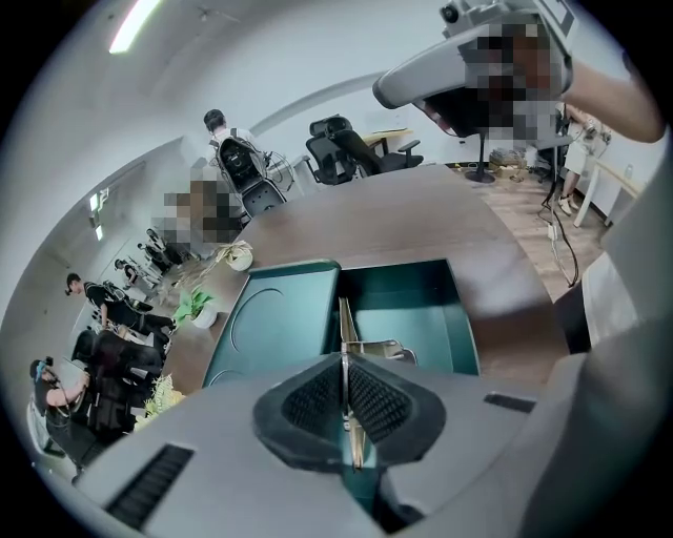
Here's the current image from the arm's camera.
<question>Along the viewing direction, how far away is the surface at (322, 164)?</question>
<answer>1.615 m or so.</answer>
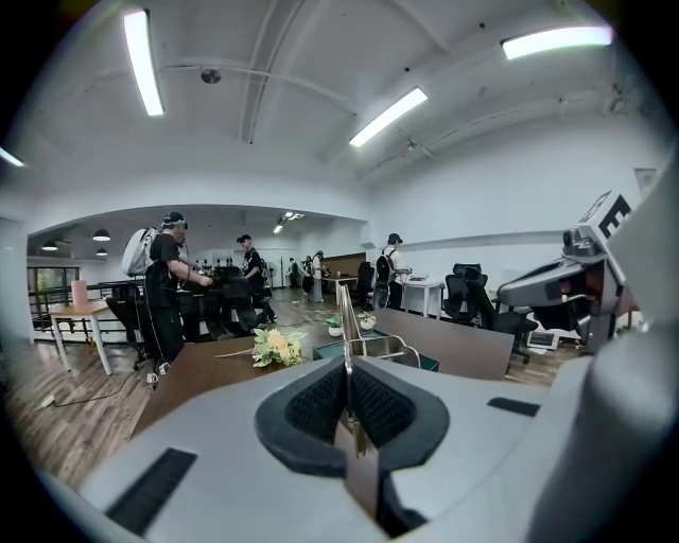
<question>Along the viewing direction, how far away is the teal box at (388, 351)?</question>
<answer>0.115 m or so.</answer>
